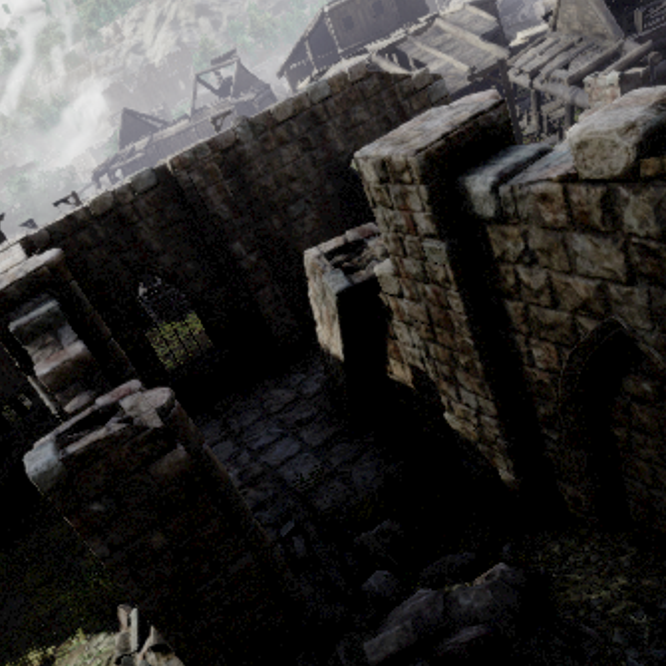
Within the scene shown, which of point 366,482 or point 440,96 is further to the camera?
point 440,96

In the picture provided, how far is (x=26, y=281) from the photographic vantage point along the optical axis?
1028 centimetres

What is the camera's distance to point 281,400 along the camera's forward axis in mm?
16007

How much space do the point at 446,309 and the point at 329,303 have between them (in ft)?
10.8

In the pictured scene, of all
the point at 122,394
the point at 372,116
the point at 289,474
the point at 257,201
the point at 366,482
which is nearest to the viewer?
the point at 122,394

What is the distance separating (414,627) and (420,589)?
657 millimetres

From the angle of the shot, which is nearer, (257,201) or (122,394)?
(122,394)

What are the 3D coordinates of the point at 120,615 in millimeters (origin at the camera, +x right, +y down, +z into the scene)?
(-3827, 5079, 10746)

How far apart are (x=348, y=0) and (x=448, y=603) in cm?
5009

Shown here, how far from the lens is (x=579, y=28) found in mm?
31309

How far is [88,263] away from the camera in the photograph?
15349 mm

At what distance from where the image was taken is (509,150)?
727cm

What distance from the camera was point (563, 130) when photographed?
31.4 m

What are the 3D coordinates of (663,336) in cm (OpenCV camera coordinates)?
(293, 7, 590)

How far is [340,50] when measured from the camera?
166 feet

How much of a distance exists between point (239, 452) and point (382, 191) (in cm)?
861

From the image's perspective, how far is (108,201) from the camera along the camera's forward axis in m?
15.3

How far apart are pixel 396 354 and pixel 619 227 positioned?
5629 mm

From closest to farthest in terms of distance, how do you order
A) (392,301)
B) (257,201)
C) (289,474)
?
(392,301) → (289,474) → (257,201)

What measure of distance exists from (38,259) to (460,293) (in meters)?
7.36

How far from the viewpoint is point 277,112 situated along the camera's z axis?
16.8 m

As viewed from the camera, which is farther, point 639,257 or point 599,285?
point 599,285

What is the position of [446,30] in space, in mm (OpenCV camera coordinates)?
(6597, -17752, 40513)
